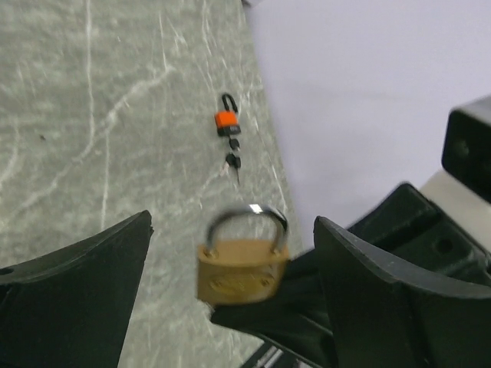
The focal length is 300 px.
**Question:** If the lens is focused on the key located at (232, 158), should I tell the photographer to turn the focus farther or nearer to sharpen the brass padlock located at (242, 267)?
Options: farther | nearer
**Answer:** nearer

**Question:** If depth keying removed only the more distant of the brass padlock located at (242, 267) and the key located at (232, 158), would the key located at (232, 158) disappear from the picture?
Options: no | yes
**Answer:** yes

